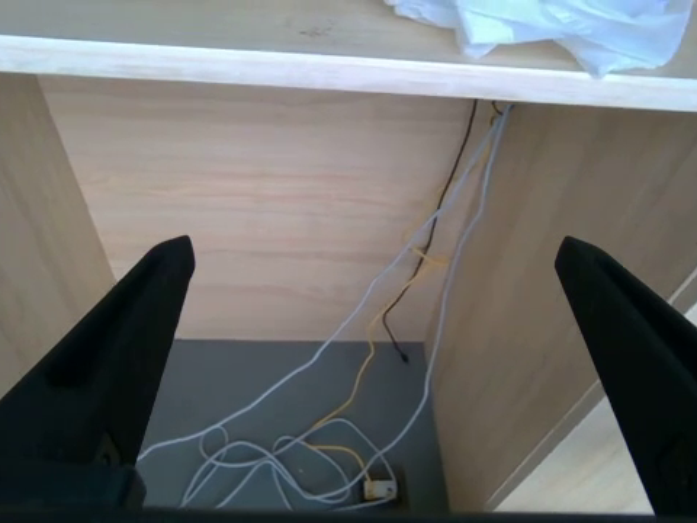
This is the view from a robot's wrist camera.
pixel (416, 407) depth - 1086 mm
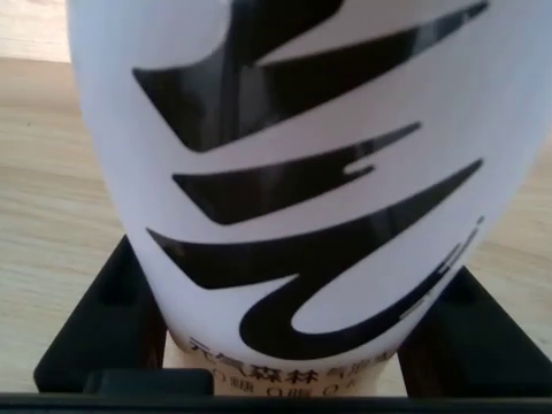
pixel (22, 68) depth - 426 mm
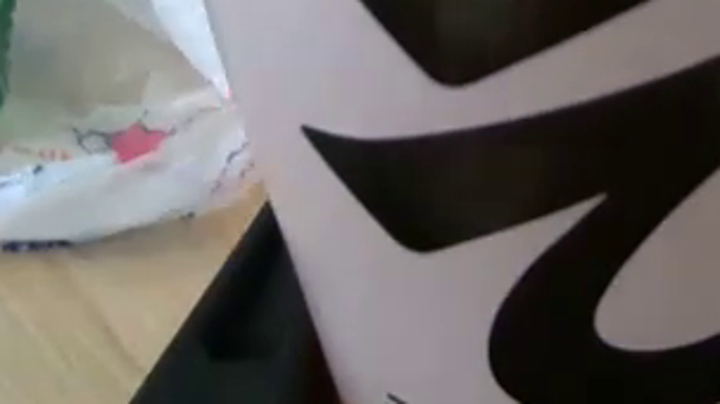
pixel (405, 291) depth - 66 mm
